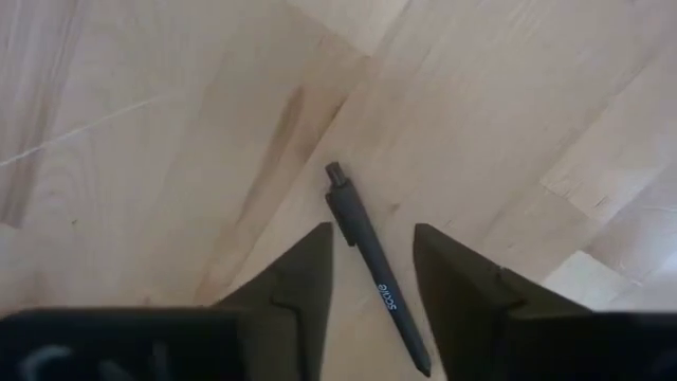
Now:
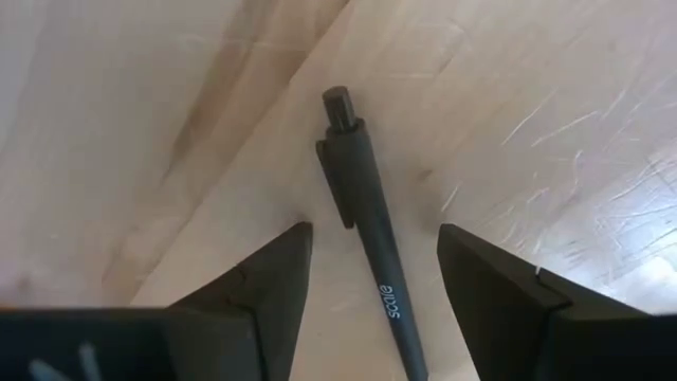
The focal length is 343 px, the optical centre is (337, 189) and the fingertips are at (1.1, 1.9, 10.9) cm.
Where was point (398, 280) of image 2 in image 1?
[390, 280]
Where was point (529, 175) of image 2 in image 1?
[463, 201]
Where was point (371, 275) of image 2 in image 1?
[371, 277]
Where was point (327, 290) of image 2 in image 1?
[343, 290]
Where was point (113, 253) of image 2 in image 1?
[203, 278]
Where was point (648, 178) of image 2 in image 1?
[546, 195]
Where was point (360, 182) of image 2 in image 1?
[354, 215]
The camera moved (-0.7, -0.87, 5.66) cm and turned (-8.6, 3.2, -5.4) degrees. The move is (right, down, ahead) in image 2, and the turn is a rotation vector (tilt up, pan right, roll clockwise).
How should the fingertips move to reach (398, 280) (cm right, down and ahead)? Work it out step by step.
Match in image 1: (390, 280)
Lens distortion: small
Corrected for the turn = (390, 280) rotated by (8.6, -3.2, 5.4) degrees = (363, 230)
Disparity in y = 230 - 280 = -50 px
Pixels from centre = 230 - 189 = 41 px
Depth = (focal length * move down - pixels from centre * move ahead) / disparity = (343 * (-0.87) - 41 * 5.66) / (-50) = (-298.41 - 232.06) / (-50) = -530.47 / (-50) = 10.6 cm
Right of the camera = (x - centre x) * depth / focal length = (398 - 337) * 10.6 / 343 = 1.9 cm
Down from the camera = (y - centre y) * depth / focal length = (280 - 189) * 10.6 / 343 = 2.8 cm
Offset = (right, down, depth) - fingertips = (1.9, 2.8, 10.6) - (1.1, 1.9, 10.9) = (0.8, 0.9, -0.3) cm
Between the fingers? yes
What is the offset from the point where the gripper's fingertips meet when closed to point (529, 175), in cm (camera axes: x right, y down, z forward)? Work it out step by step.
Match in image 1: (463, 201)
Lens distortion: small
Corrected for the turn = (463, 201) rotated by (8.6, -3.2, 5.4) degrees = (443, 160)
Disparity in x = 443 - 529 = -86 px
Pixels from centre = 443 - 337 = 106 px
Depth = (focal length * move right - pixels from centre * move ahead) / disparity = (343 * (-0.7) - 106 * 5.66) / (-86) = (-240.1 - 599.96) / (-86) = -840.06 / (-86) = 9.8 cm
Right of the camera = (x - centre x) * depth / focal length = (529 - 337) * 9.8 / 343 = 5.5 cm
Down from the camera = (y - centre y) * depth / focal length = (175 - 189) * 9.8 / 343 = -0.4 cm
Offset = (right, down, depth) - fingertips = (5.5, -0.4, 9.8) - (1.1, 1.9, 10.9) = (4.4, -2.3, -1.1) cm
Between the fingers? no
